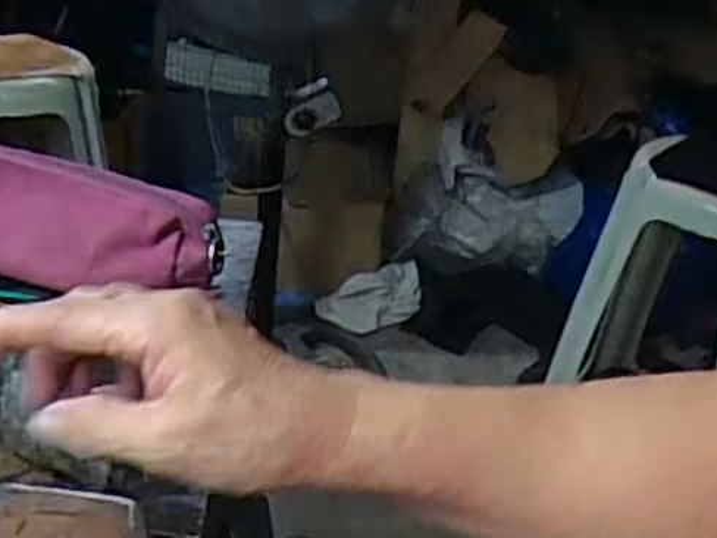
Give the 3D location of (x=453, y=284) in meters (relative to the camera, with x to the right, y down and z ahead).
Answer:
(0.193, 0.032, 1.927)

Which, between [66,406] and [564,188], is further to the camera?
[564,188]

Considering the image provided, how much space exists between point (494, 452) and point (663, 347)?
1.673 m

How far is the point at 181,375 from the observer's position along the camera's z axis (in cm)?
33.4

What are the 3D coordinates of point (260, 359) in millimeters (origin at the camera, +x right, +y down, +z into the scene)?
(-37, 34, 349)

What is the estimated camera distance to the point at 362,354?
1.864 m

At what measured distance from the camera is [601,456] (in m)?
0.362

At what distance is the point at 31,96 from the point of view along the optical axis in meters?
1.527

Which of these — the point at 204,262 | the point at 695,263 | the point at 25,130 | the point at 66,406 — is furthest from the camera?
the point at 695,263

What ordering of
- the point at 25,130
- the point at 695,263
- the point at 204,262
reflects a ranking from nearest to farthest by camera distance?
the point at 204,262 < the point at 25,130 < the point at 695,263

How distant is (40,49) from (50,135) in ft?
0.496

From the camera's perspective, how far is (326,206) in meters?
1.888

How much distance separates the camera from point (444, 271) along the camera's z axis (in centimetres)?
193.3

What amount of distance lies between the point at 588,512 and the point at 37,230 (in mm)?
378

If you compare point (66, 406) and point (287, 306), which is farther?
point (287, 306)

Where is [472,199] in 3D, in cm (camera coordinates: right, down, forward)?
(22.9, -14.1, 190.5)

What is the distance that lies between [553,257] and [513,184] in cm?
16.9

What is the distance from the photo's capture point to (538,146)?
73.42 inches

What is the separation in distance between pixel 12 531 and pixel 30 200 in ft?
0.841

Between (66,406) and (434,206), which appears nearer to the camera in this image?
(66,406)

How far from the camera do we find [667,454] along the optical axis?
14.36 inches

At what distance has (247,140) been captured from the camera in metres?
2.097

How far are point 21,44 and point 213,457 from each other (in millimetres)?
1403
